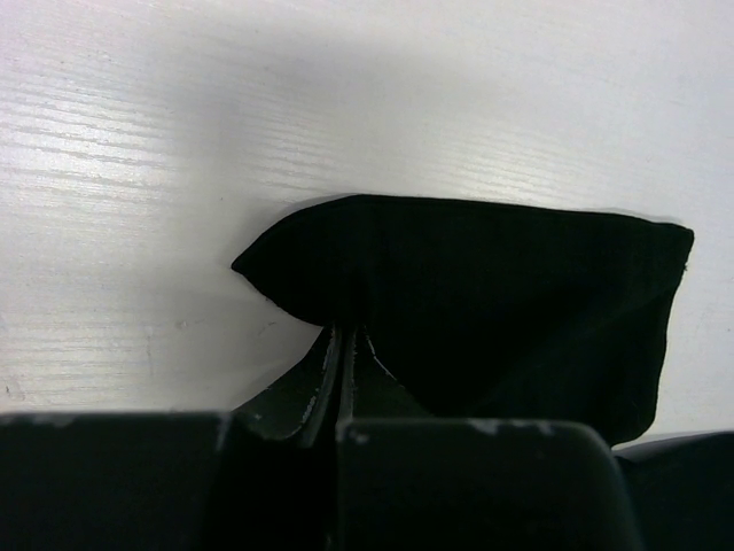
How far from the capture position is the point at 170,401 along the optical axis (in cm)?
14.4

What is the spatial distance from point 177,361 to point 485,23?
14.5 cm

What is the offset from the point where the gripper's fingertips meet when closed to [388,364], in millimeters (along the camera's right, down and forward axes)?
(14, 13, 15)

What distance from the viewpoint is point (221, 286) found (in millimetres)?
140

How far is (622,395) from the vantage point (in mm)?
204

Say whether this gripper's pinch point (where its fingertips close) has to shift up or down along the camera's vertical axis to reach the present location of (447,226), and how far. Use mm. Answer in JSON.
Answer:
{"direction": "up", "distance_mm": 36}

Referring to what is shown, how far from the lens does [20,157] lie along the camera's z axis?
11.5 cm

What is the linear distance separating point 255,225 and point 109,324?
0.05 meters

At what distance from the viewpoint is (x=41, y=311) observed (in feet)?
0.41

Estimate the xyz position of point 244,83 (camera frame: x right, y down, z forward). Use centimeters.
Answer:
(-3.4, -5.6, 12.6)

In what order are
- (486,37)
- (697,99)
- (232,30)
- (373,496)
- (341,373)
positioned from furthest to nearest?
(697,99) → (486,37) → (232,30) → (341,373) → (373,496)

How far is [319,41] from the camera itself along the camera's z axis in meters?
0.13

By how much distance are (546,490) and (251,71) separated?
0.13m

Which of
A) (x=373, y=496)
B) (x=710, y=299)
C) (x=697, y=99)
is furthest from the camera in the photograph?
(x=710, y=299)

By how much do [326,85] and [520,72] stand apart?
0.220 feet

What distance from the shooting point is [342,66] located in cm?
13.3

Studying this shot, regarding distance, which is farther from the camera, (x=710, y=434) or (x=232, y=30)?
(x=710, y=434)

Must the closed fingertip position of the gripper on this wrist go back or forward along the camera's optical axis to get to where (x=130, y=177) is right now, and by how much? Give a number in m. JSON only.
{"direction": "back", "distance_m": 0.025}

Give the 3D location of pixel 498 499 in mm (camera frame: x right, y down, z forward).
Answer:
(9, 14, 30)

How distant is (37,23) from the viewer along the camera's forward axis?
10.9cm

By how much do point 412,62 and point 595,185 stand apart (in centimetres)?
8.7

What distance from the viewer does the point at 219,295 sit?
5.52 inches

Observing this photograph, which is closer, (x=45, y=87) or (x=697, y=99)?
(x=45, y=87)

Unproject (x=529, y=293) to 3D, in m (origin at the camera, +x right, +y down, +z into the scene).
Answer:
(0.064, 0.005, 0.174)

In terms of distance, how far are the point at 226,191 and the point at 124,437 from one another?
0.11m

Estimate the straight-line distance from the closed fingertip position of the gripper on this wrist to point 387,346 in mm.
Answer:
19

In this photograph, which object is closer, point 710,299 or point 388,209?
point 388,209
